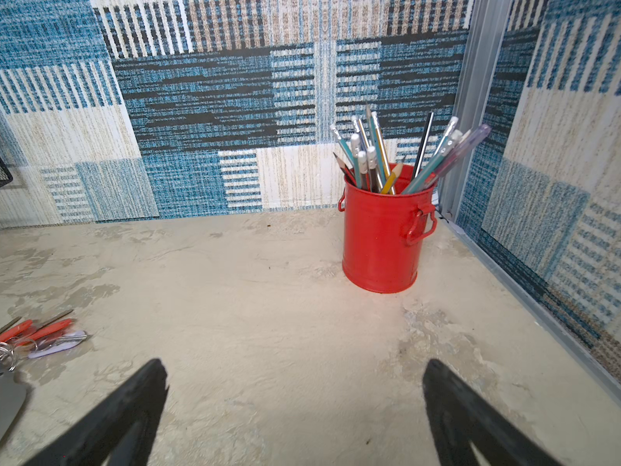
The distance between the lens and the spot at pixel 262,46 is 397 mm.
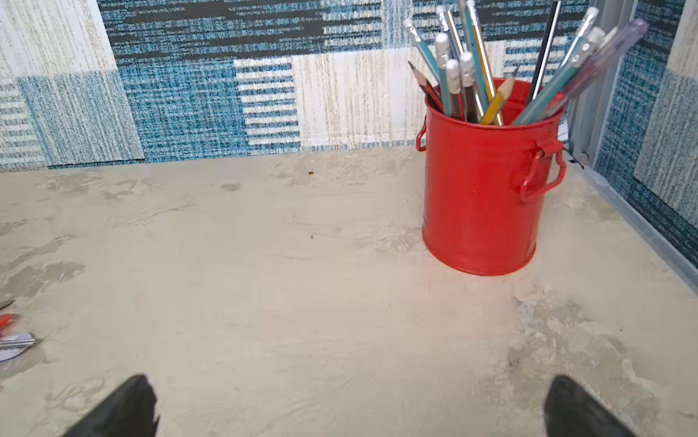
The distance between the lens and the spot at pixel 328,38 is 451 mm.
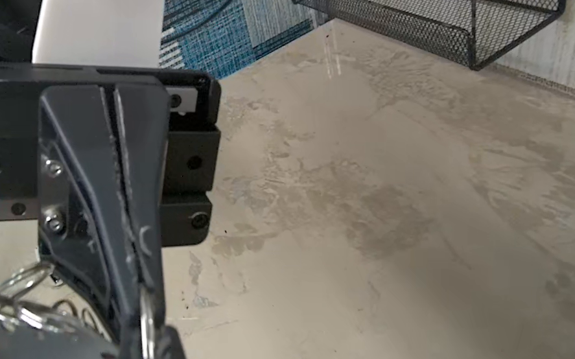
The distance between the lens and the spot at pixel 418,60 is 708 mm.
